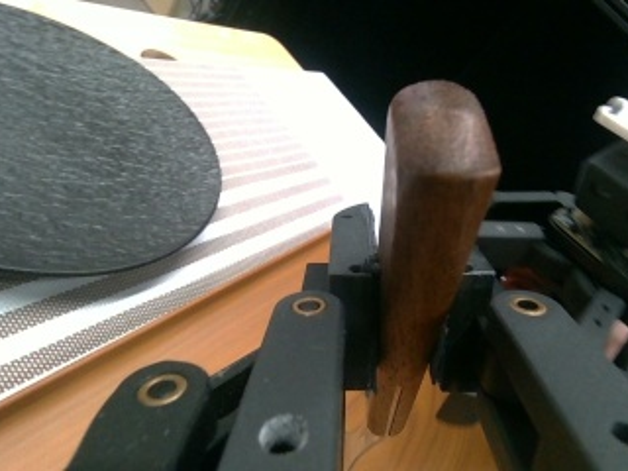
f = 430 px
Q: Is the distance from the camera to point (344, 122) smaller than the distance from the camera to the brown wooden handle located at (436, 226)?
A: No
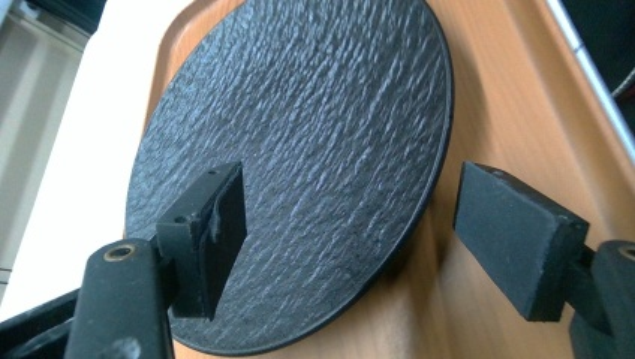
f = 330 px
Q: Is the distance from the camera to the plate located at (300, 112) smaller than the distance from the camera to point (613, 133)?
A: No
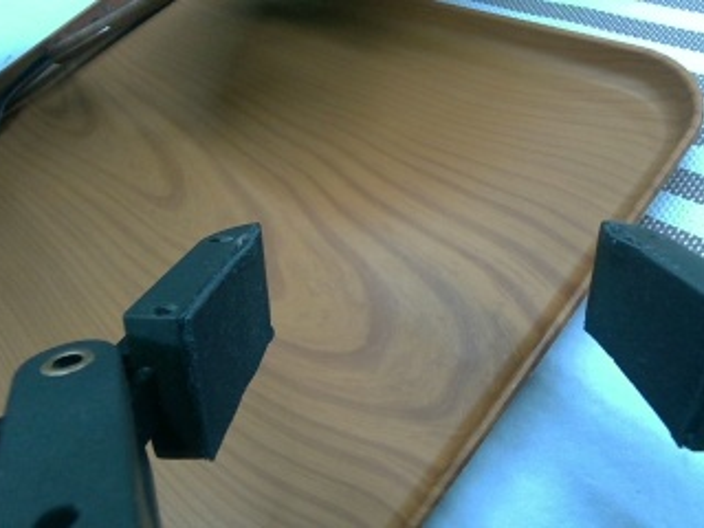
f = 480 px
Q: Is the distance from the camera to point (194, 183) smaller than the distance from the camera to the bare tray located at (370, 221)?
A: No
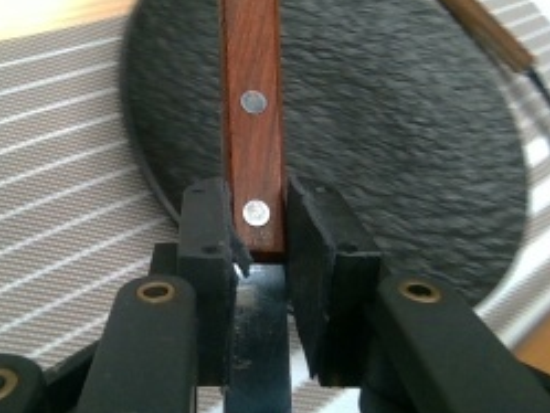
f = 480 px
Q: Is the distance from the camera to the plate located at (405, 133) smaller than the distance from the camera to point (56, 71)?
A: No
